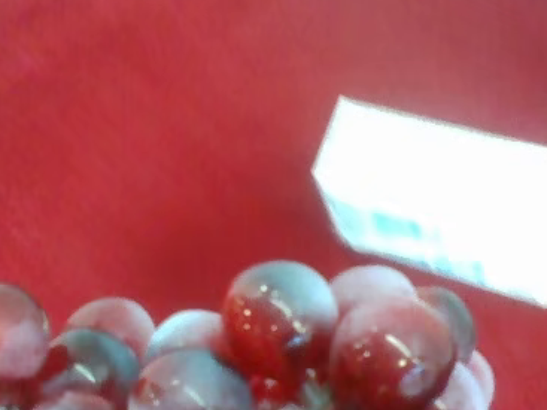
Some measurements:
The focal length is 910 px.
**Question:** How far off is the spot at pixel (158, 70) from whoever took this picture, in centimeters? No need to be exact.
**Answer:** It's 54 cm away.

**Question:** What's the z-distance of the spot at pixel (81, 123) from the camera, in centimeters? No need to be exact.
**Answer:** Estimated at 54 cm.

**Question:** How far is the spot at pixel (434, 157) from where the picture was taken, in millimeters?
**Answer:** Depth: 401 mm.

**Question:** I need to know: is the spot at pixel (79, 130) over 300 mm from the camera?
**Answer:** yep

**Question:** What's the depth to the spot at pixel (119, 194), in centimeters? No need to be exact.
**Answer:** 51 cm from the camera.

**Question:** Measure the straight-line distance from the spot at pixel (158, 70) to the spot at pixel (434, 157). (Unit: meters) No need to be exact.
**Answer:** roughly 0.21 m

